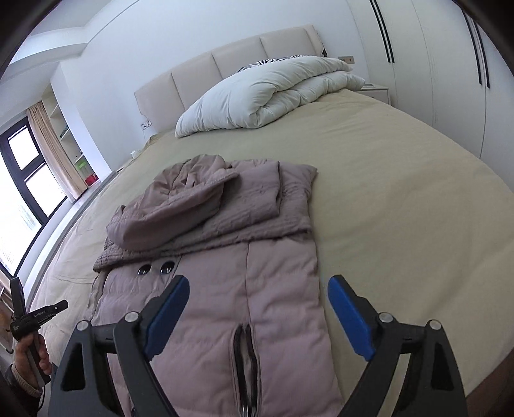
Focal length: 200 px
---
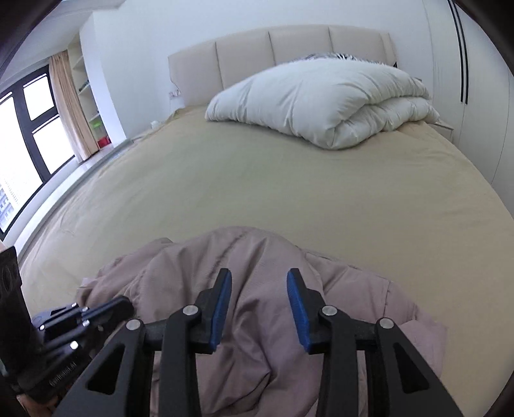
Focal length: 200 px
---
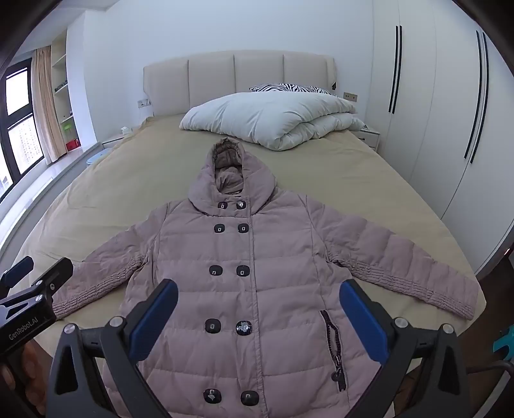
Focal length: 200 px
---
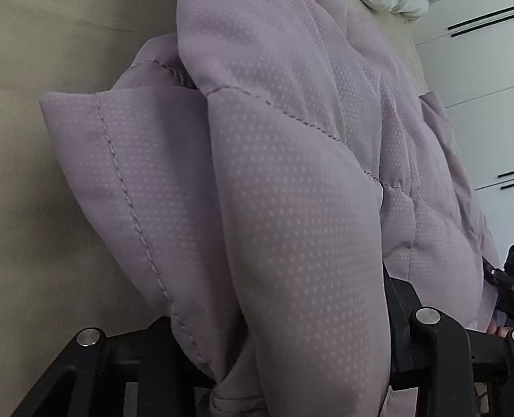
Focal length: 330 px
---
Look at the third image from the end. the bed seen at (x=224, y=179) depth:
0.45m.
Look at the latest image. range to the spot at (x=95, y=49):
0.14m.
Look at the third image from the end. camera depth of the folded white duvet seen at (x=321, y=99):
0.40m.
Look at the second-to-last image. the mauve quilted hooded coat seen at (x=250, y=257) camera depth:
0.40m.
